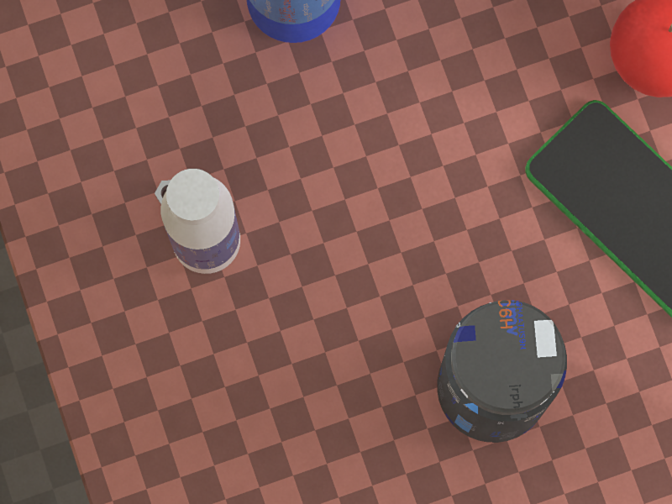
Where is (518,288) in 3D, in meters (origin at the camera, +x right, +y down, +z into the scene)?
(0.113, 0.023, 1.358)

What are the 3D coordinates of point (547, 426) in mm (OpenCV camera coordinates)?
(129, 107, 1341)

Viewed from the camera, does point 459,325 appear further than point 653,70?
No

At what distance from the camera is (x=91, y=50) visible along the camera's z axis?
1.39m

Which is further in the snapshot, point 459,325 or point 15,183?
point 15,183

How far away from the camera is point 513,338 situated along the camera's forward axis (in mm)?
1216

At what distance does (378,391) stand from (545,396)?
0.532 feet

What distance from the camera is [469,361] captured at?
1213 mm

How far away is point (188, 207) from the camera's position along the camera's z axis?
4.054 ft

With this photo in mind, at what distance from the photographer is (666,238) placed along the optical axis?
1.35 m

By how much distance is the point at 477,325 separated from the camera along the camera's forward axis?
1217 mm

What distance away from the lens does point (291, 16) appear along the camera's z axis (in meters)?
1.33

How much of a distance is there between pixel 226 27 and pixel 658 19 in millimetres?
273

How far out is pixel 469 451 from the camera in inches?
52.67

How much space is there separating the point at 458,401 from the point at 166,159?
0.26 m

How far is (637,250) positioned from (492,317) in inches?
6.78
